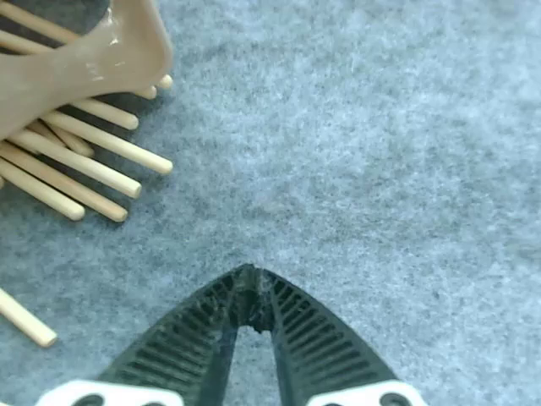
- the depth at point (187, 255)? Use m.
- About 0.14 m.
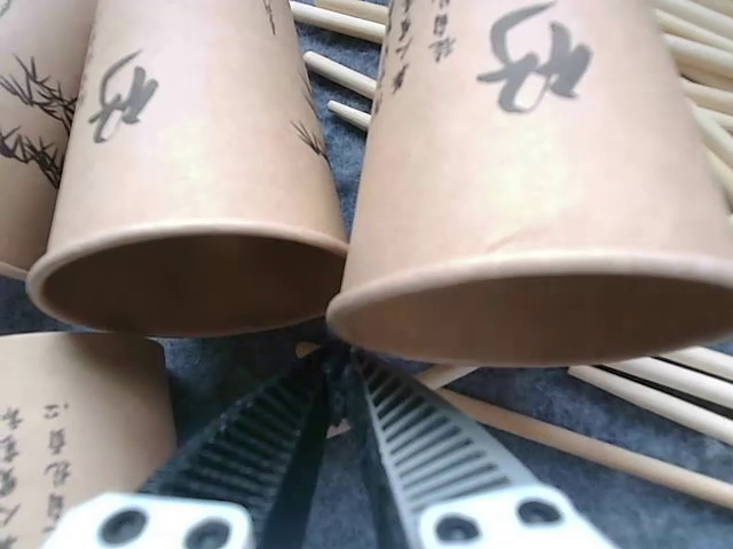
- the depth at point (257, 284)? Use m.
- About 0.16 m.
